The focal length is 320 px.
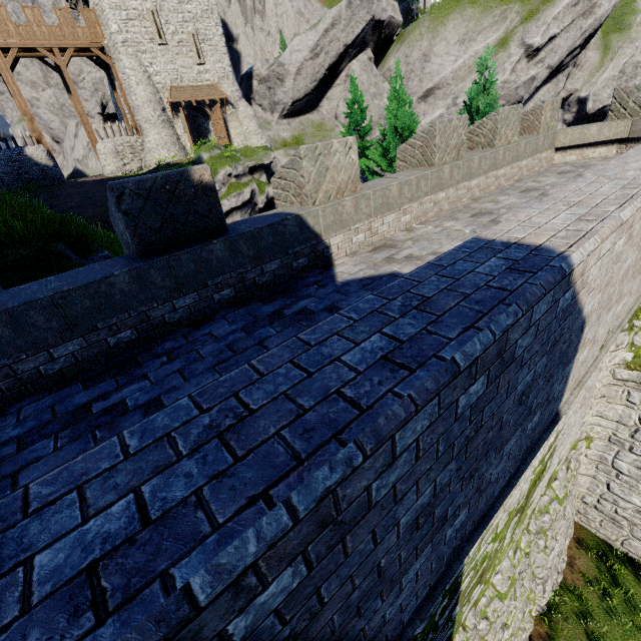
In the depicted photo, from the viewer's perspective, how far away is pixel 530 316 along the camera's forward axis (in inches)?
88.8

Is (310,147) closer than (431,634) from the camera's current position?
Yes

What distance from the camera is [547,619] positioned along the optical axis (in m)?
11.9

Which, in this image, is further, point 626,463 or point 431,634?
point 626,463

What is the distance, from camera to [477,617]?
28.6ft

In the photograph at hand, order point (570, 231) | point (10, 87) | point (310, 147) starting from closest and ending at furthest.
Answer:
point (570, 231)
point (310, 147)
point (10, 87)

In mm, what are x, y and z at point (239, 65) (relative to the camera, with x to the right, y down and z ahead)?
(-13183, -41679, 52406)

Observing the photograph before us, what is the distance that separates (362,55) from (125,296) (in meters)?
48.3

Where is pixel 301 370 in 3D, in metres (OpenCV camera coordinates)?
(-0.11, 0.29, 1.85)

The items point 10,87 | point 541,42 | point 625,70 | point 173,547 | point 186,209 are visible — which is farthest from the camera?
point 625,70

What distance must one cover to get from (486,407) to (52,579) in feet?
7.84

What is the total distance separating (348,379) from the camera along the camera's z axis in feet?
5.65

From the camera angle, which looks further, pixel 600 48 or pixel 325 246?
pixel 600 48

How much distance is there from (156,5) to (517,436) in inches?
1567

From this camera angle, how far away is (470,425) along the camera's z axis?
2150 millimetres

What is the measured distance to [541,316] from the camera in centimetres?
243

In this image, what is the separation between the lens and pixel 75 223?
963 centimetres

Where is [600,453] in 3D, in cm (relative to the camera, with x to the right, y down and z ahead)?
(1088, 516, 1246)

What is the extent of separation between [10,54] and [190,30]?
1412 cm

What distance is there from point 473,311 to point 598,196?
3271mm

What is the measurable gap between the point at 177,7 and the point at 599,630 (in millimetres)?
47411

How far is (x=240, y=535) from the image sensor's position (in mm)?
1110

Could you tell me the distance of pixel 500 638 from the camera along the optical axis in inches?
380
